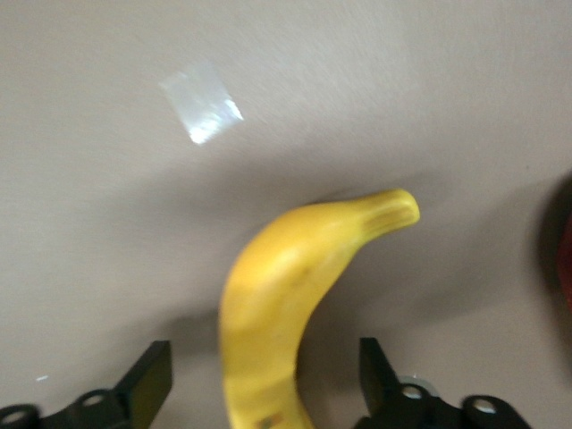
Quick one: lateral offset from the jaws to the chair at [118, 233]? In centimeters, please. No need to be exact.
I can't see the chair here.
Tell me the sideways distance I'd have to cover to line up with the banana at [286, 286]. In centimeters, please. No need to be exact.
For the banana at [286, 286]: 1 cm to the right.
